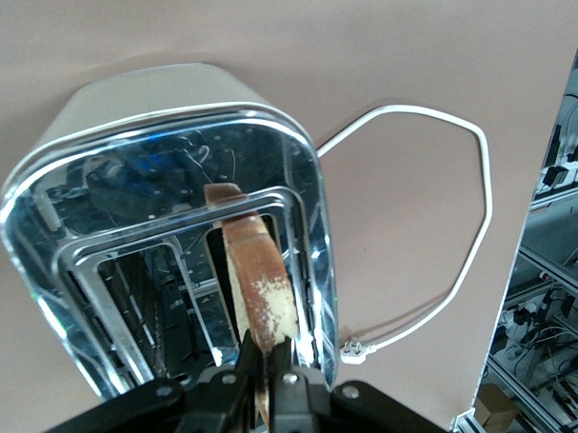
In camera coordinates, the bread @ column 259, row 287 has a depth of 0.14 metres.
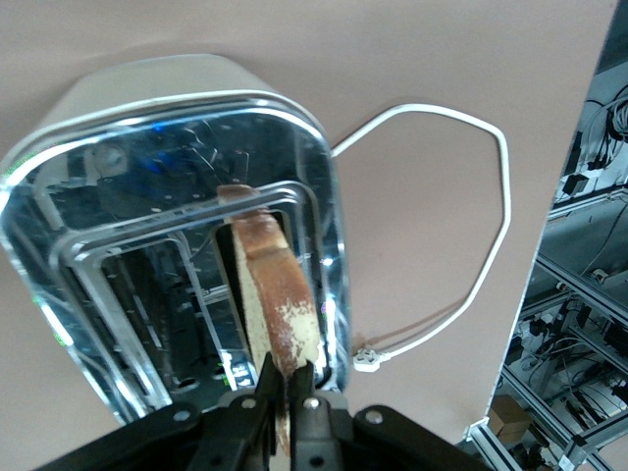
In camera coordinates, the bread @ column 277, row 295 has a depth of 0.14 metres.
